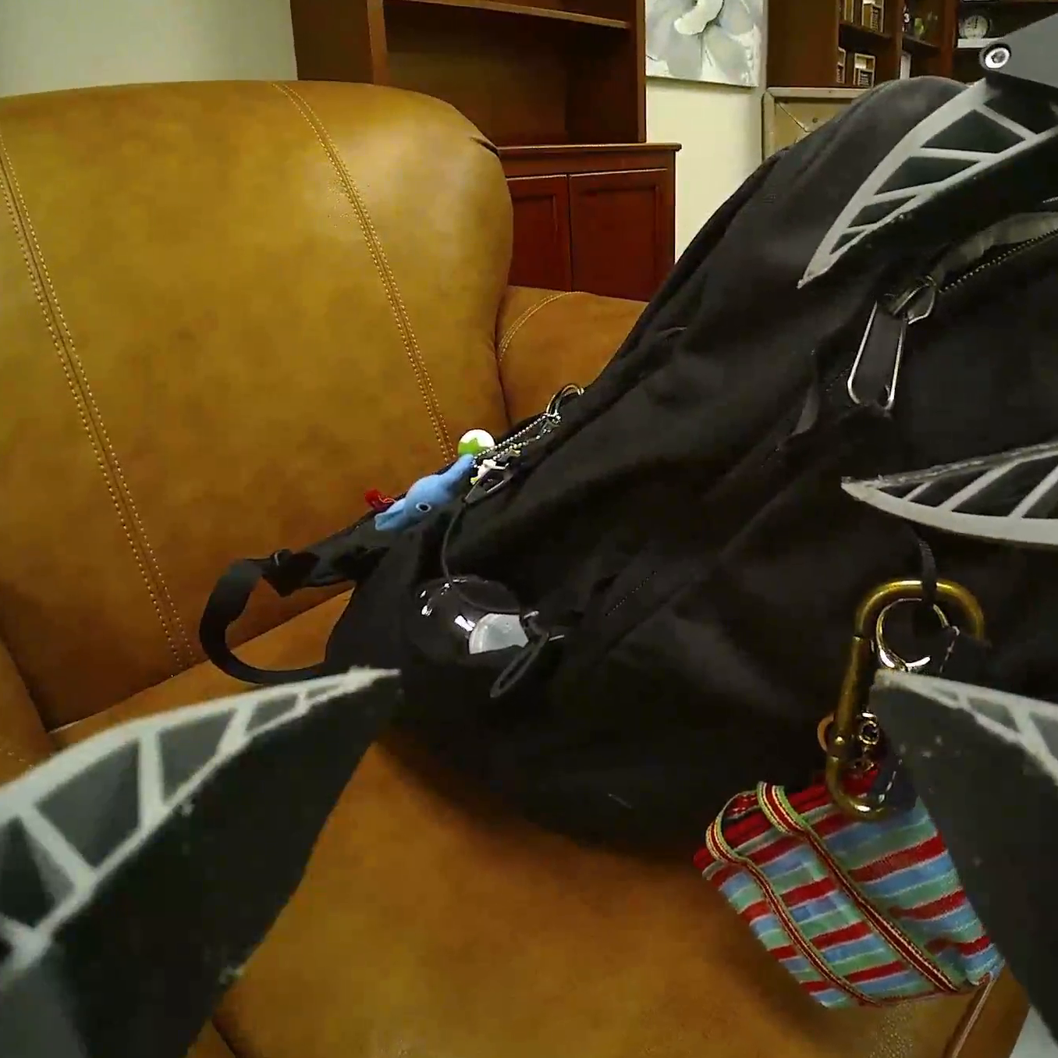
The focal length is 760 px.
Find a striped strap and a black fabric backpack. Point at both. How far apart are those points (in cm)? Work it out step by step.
Striped strap: pixel (775, 800), depth ≈ 24.1 cm
Black fabric backpack: pixel (671, 526), depth ≈ 25.1 cm
Difference in the image plane ≈ 9.5 cm
Depth difference = 25.1 - 24.1 = 1.0 cm
Straight-line distance = √(difference in the image plane² + depth difference²) = √(9.5² + 1.0²) = 9.6 cm
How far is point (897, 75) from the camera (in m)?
3.524
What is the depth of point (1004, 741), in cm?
8.4
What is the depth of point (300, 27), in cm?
155.4
